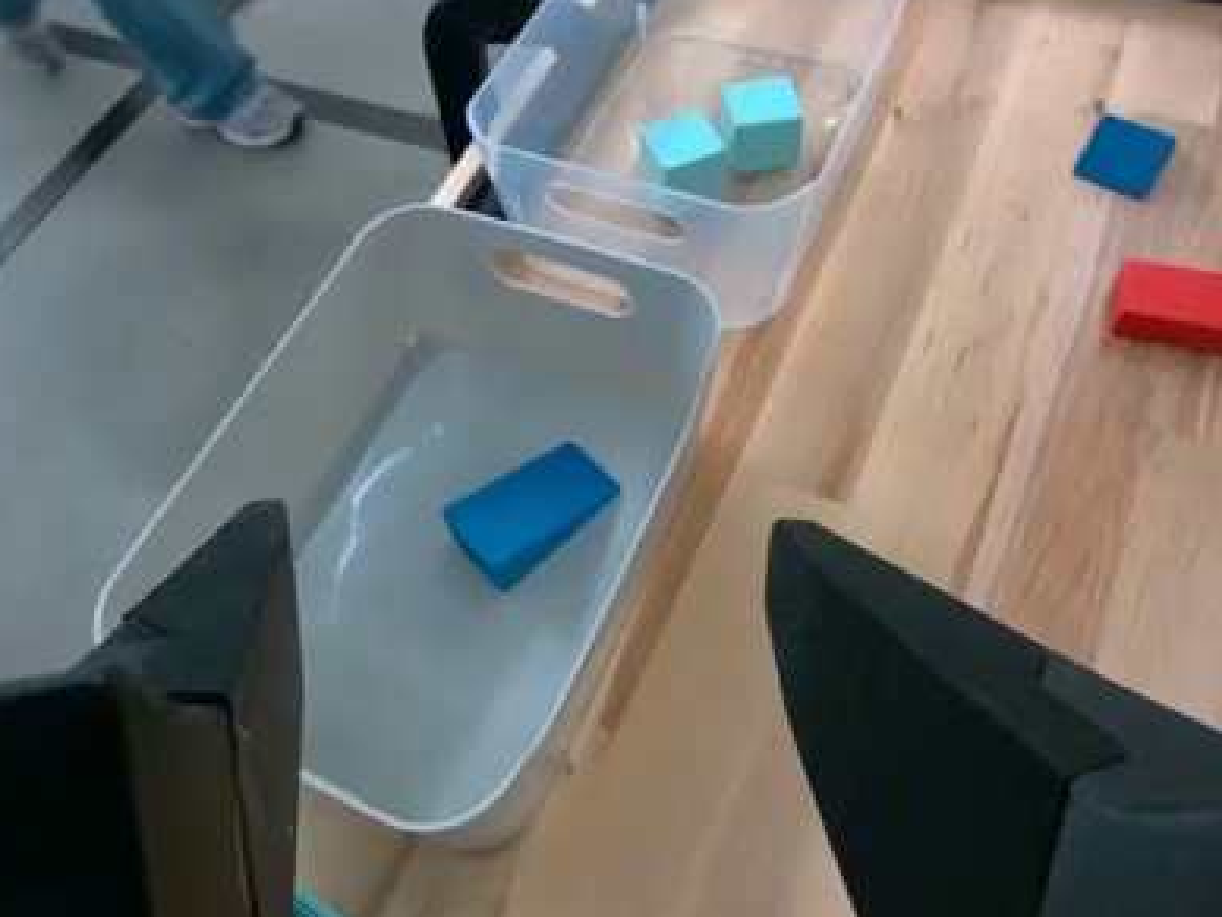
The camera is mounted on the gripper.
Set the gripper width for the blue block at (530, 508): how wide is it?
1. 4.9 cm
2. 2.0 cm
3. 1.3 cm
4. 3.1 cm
4
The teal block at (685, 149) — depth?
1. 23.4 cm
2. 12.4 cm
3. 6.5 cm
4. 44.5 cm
4
